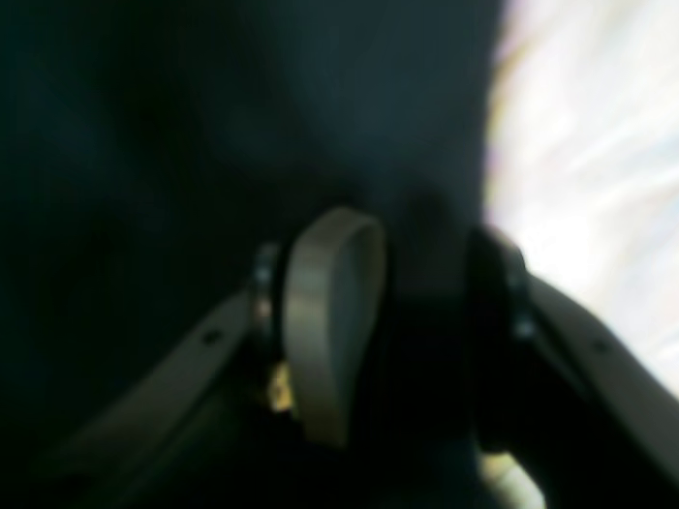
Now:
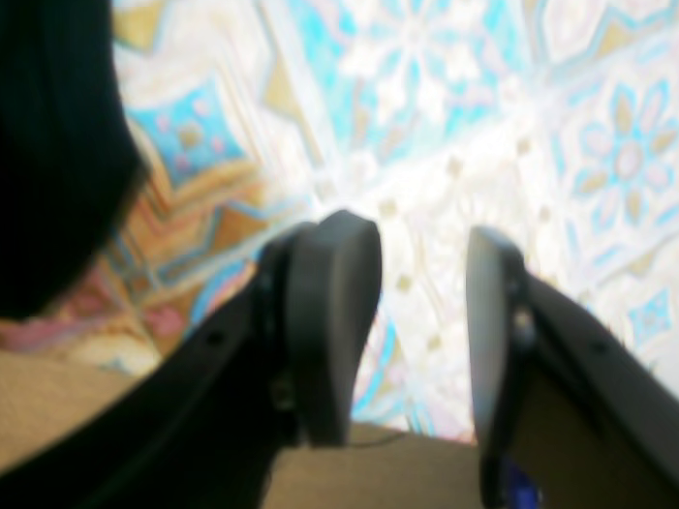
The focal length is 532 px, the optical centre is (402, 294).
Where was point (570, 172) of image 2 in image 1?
out of view
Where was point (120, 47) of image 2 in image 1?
out of view
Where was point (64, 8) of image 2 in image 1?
out of view
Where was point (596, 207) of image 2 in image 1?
out of view
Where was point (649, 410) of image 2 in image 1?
on the gripper
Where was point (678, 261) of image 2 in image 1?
out of view
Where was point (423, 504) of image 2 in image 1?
out of view
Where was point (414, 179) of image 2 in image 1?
out of view
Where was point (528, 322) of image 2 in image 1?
on the gripper
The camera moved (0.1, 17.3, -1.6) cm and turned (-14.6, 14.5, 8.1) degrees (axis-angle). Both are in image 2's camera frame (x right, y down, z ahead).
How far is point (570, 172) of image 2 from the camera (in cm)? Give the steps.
Match in image 1: out of view, so can't triangulate
Estimated depth ≈ 24.8 cm
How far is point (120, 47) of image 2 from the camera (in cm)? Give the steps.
Match in image 1: out of view, so can't triangulate
Estimated depth ≈ 16.8 cm
